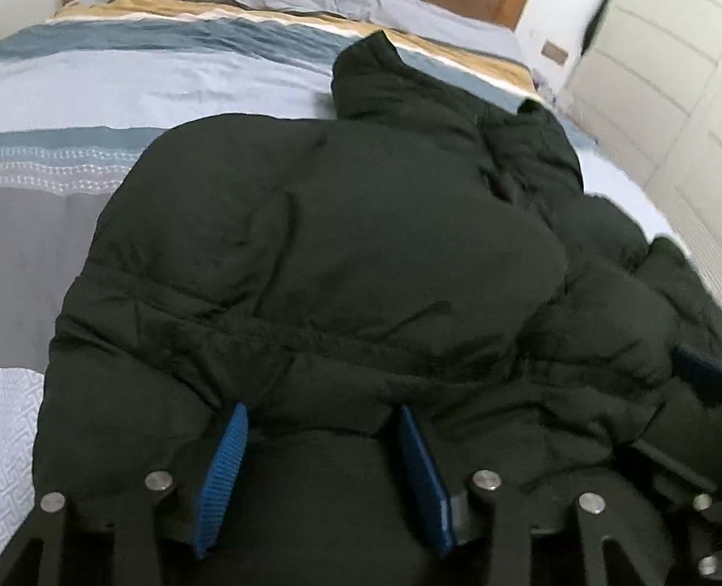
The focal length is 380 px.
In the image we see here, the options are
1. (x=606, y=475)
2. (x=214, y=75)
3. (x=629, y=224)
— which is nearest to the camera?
(x=606, y=475)

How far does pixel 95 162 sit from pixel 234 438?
0.264 m

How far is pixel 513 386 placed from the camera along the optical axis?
0.119m

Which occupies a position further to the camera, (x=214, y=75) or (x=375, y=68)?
(x=214, y=75)

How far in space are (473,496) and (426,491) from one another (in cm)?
1.3

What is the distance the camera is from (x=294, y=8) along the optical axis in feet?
2.617

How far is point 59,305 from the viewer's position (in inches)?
5.94

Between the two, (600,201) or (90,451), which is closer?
(90,451)

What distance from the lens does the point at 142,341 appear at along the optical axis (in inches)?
4.02

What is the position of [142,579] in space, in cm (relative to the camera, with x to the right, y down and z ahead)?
(-3.2, 4.4, 3.7)

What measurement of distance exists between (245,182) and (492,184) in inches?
6.86

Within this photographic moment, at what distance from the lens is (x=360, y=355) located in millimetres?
114

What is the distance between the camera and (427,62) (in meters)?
0.733

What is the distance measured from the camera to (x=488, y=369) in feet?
0.401

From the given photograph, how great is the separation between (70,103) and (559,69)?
1921mm

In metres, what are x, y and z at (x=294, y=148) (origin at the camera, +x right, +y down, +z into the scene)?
(-0.028, -0.063, 0.152)

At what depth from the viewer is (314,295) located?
0.378 feet

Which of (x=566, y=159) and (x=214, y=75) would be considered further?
(x=214, y=75)

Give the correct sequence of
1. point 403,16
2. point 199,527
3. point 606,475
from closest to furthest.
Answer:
point 199,527 → point 606,475 → point 403,16

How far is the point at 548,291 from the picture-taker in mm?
129

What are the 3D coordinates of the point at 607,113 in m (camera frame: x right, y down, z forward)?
(1.124, -0.806, 1.265)

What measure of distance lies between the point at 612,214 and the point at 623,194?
44.9 centimetres

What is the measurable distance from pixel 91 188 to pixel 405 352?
0.800 ft
